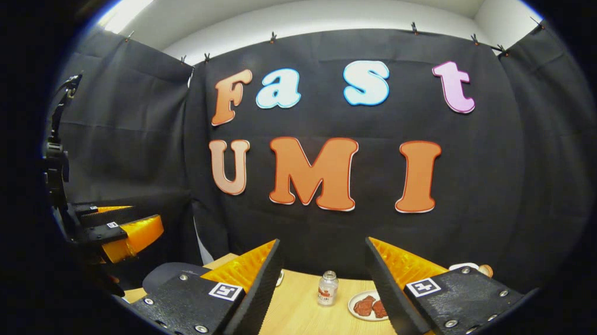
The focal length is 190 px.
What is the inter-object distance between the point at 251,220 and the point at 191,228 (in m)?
0.515

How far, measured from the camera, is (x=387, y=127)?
0.621 meters

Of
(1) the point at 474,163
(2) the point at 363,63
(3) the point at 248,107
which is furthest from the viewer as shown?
(3) the point at 248,107

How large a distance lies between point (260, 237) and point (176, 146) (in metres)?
0.759

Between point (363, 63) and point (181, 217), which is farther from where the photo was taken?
point (181, 217)

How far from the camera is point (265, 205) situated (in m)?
0.813

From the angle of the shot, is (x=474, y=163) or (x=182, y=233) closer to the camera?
(x=474, y=163)

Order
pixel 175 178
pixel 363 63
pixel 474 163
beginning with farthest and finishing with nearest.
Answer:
1. pixel 175 178
2. pixel 363 63
3. pixel 474 163

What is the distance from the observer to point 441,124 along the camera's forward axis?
543 mm

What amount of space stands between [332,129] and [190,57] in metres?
1.510

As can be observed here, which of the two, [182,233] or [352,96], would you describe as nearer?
[352,96]

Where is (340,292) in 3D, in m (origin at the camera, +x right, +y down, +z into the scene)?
(0.140, 0.549, 0.558)

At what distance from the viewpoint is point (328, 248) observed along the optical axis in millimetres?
710

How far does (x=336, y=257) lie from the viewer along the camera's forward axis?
0.697m

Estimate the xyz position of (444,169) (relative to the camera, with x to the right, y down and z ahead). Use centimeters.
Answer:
(53.3, 1.8, 54.3)

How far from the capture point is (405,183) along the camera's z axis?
60.0cm

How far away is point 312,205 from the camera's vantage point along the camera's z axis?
0.731 metres

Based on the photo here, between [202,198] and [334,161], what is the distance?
749mm

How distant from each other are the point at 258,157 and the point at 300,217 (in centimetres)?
33.7

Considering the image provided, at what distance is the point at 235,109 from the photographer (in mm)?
870

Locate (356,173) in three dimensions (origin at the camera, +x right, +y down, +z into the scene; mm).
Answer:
(210, 27, 664)

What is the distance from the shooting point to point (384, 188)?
62.8 cm

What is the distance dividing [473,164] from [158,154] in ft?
5.146
